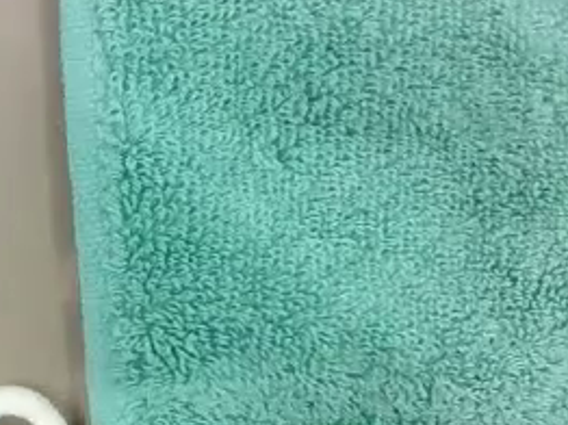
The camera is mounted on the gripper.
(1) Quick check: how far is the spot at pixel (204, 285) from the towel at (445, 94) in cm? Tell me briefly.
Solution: About 5.2 cm, straight-line.
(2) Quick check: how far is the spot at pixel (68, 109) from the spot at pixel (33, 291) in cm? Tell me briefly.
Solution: About 3.4 cm, straight-line.
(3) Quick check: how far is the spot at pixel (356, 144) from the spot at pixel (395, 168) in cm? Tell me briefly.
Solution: About 0.8 cm, straight-line.
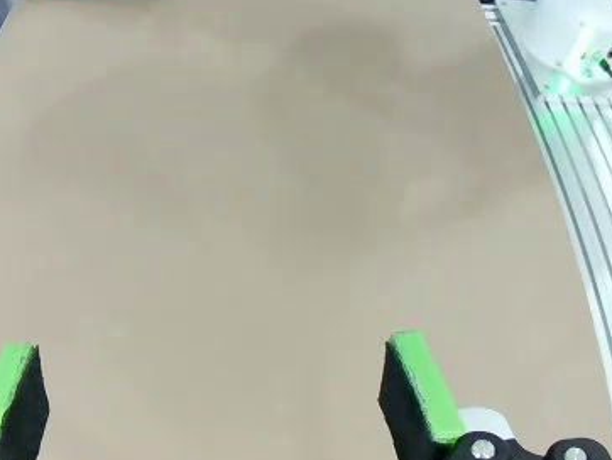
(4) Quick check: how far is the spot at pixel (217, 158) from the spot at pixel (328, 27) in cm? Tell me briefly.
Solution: About 23.5 cm, straight-line.
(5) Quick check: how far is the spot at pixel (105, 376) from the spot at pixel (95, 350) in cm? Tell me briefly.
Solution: About 2.3 cm, straight-line.
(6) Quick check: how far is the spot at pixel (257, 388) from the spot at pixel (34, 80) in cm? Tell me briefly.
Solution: About 41.3 cm, straight-line.
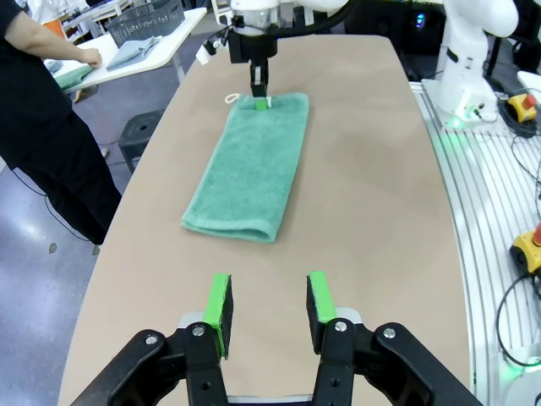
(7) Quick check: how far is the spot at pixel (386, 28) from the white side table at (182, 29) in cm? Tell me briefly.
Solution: About 125.4 cm, straight-line.
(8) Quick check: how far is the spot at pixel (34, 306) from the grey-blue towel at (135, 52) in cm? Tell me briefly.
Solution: About 161.0 cm, straight-line.
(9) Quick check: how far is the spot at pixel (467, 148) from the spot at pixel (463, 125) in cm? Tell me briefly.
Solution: About 8.1 cm, straight-line.
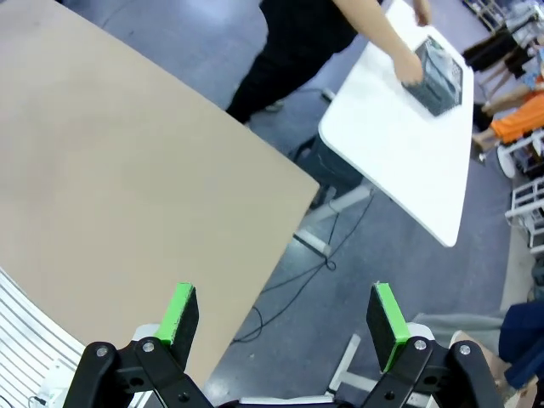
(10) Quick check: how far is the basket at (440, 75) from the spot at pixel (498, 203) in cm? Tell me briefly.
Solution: About 249.8 cm, straight-line.
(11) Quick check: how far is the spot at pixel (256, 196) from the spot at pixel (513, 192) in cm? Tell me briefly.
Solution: About 366.4 cm, straight-line.
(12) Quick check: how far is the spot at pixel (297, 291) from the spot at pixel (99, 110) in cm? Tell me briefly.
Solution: About 133.2 cm, straight-line.
